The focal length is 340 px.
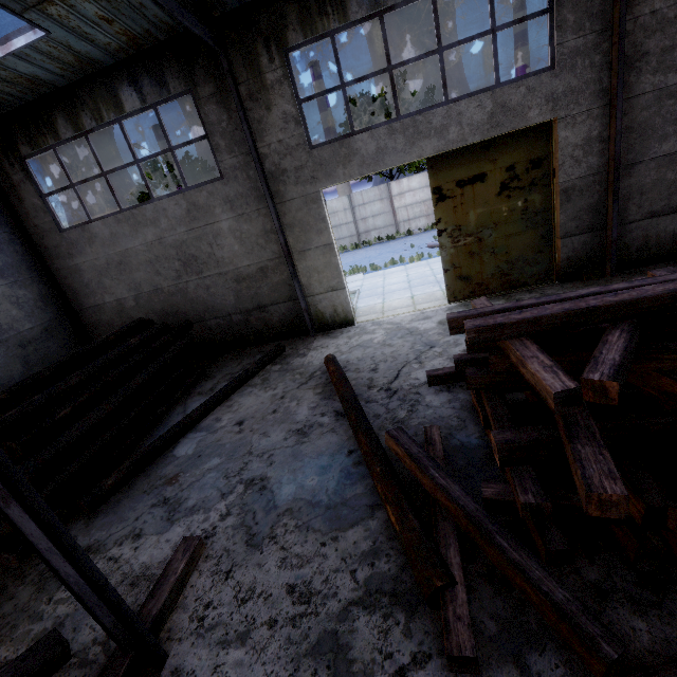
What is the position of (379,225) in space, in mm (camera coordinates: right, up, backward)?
(3004, 8310, -24969)

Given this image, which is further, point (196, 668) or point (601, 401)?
point (196, 668)

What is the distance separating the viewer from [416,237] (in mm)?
22516

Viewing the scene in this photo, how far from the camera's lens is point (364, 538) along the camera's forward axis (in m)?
3.87

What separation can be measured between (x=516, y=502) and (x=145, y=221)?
10900 mm

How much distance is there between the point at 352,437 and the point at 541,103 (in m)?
8.25

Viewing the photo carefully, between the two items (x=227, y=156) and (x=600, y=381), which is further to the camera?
(x=227, y=156)

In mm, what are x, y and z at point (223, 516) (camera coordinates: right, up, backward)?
(-1603, -2489, -4727)

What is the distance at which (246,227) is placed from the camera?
30.9ft

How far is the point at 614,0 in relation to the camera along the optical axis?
6656mm

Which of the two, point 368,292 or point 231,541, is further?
point 368,292

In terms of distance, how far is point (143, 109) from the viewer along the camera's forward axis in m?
8.59

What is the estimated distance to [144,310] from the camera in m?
10.9

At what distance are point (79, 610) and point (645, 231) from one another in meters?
12.7

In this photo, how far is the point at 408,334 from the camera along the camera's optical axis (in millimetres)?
8586

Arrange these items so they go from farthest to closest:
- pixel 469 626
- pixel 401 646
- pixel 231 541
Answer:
pixel 231 541, pixel 401 646, pixel 469 626

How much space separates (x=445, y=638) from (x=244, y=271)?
9.22 metres

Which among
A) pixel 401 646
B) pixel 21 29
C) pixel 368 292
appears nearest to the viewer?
pixel 401 646

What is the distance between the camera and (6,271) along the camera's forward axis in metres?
9.72

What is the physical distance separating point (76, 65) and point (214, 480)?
32.7 ft

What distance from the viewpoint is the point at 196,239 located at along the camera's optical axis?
384 inches

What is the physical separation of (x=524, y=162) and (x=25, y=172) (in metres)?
13.4

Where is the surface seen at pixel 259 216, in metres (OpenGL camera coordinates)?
(-2.15, 3.34, -9.25)
